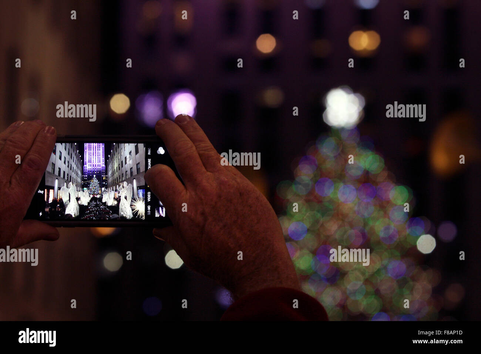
* **the smartphone z distance from camera:** 23 centimetres
* **point 249,199 depth from viewpoint:** 23 centimetres
* **Euclidean distance the smartphone near 101,183 to point 211,241:** 9 centimetres
* **estimated depth of point 20,130:** 23 centimetres
* **depth of point 252,232:** 23 centimetres
* **distance point 20,130 to point 252,232:** 19 centimetres
* **point 211,241 distance from lens:** 22 centimetres
